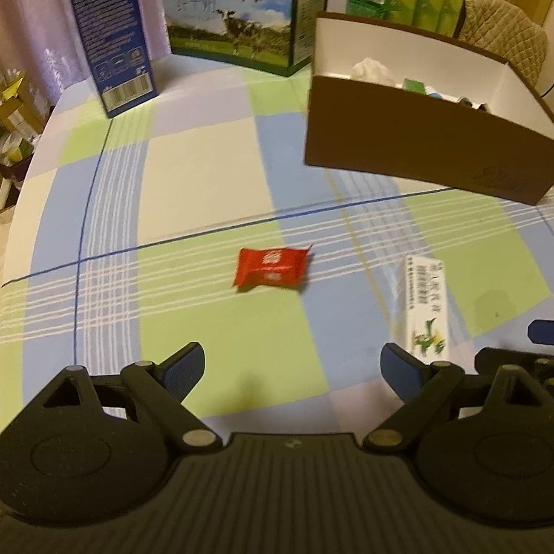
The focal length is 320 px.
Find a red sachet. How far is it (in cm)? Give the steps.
Location: (272, 268)
Edges: (235, 270), (307, 268)
Size in the image = √((307 - 235)² + (270 - 268)²) = 72 px
Actual size ≈ 6.2 cm
Depth = focal length × actual size / size in the image = 320 × 6.2 / 72 = 27.6 cm
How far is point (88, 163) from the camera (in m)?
0.35
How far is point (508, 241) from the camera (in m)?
0.32
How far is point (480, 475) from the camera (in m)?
0.04
